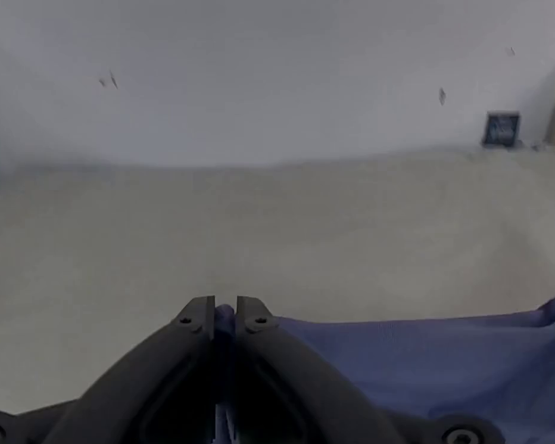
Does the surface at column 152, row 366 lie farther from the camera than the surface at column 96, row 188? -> no
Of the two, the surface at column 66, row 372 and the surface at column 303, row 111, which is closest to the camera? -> the surface at column 66, row 372
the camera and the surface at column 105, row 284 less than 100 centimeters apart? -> yes
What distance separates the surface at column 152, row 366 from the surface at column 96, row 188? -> 92.7 centimeters
